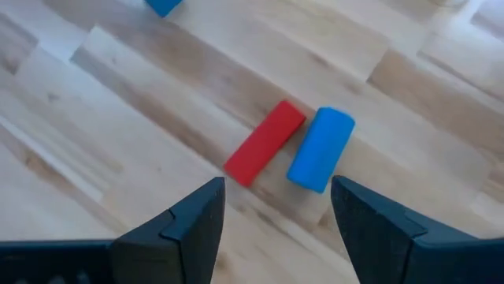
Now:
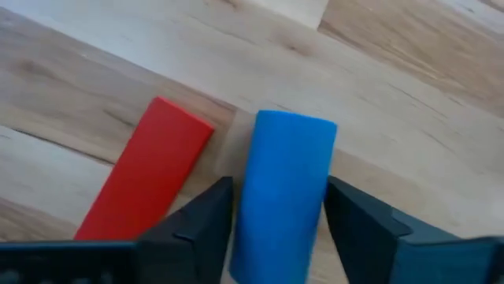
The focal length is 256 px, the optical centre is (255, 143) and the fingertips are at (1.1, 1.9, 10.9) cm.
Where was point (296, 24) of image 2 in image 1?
[355, 77]
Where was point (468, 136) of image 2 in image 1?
[447, 152]
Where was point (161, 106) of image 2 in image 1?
[286, 103]
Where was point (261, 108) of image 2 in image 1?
[322, 106]
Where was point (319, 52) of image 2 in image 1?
[364, 92]
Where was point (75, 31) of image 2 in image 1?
[252, 67]
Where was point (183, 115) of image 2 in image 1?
[295, 109]
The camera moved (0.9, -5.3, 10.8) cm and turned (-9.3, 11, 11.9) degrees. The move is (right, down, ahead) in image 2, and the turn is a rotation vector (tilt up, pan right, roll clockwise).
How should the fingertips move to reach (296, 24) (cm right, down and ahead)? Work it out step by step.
Same point in image 1: (355, 77)
Lens distortion: small
With the camera's turn undone = (355, 77) rotated by (9.3, -11, -11.9) degrees = (286, 20)
Disparity in x = 286 - 296 = -10 px
Pixels from centre = 286 - 255 = 31 px
Depth = (focal length * move right - pixels from centre * move ahead) / disparity = (256 * 0.9 - 31 * 10.8) / (-10) = (230.4 - 334.8) / (-10) = -104.4 / (-10) = 10.4 cm
Right of the camera = (x - centre x) * depth / focal length = (296 - 255) * 10.4 / 256 = 1.7 cm
Down from the camera = (y - centre y) * depth / focal length = (24 - 143) * 10.4 / 256 = -4.8 cm
Offset = (right, down, depth) - fingertips = (1.7, -4.8, 10.4) - (1.1, 1.9, 10.9) = (0.6, -6.7, -0.5) cm
Between the fingers? no
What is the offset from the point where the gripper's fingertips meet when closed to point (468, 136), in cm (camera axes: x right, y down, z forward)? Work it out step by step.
Same point in image 1: (447, 152)
Lens distortion: small
With the camera's turn undone = (447, 152) rotated by (9.3, -11, -11.9) degrees = (376, 80)
Disparity in x = 376 - 468 = -92 px
Pixels from centre = 376 - 255 = 121 px
Depth = (focal length * move right - pixels from centre * move ahead) / disparity = (256 * 0.9 - 121 * 10.8) / (-92) = (230.4 - 1306.8) / (-92) = -1076.4 / (-92) = 11.7 cm
Right of the camera ≈ 9.9 cm
Down from the camera ≈ -0.3 cm
Offset = (right, down, depth) - fingertips = (9.9, -0.3, 11.7) - (1.1, 1.9, 10.9) = (8.8, -2.2, 0.8) cm
Between the fingers? no
